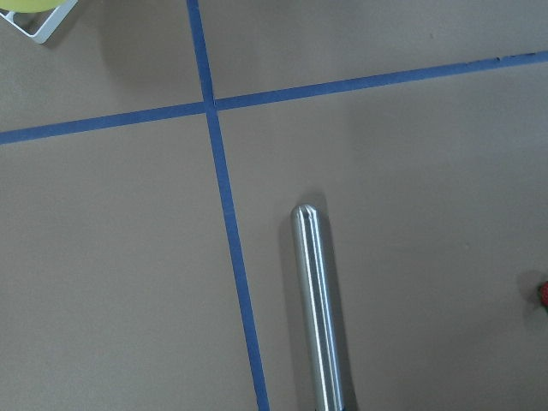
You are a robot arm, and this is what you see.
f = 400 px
- How far does the metal muddler at (318, 307) lie from the point of view of this shot? (Unit: mm) Digits only.
= 336
- What's the depth to the spot at pixel (336, 282)? (Unit: mm) Digits only.
= 351
- What is the depth value of the spot at pixel (334, 51)? (Unit: mm) Digits only.
= 349
- Would you say the spot at pixel (381, 52) lies more than 800mm from where the camera is? Yes or no?
= No.
